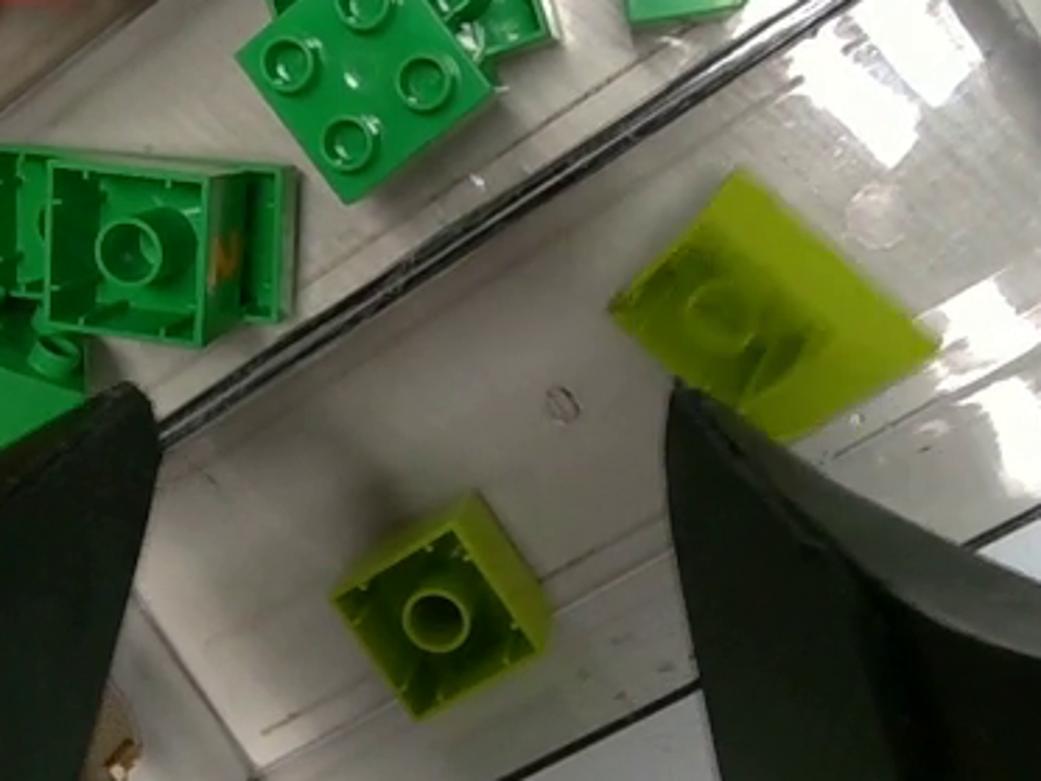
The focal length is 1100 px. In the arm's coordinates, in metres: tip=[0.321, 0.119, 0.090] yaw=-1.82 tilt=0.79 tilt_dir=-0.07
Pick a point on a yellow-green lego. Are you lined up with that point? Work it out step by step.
Yellow-green lego: pixel (754, 314)
Where the gripper would land if lowered straight down: (490, 327)
Gap right in the picture ≈ 0.050 m
Gap up in the picture ≈ 0.007 m
Picture right, in the arm's axes = (cos(yaw), sin(yaw)) = (cos(-1.82), sin(-1.82)) = (-0.247, -0.969)
Picture up, in the arm's axes = (-sin(yaw), cos(yaw)) = (0.969, -0.247)
Move = gap right · picture right + gap up · picture up = 0.050 · (-0.247, -0.969) + 0.007 · (0.969, -0.247) = (-0.006, -0.050) m
New position = tip + move = (0.321, 0.119) + (-0.006, -0.050) = (0.315, 0.069) m
Length of the move = √((-0.006)² + (-0.050)²) = 0.050 m
Lined up (within 0.02 m)? 0.050 ≥ 0.02, so no
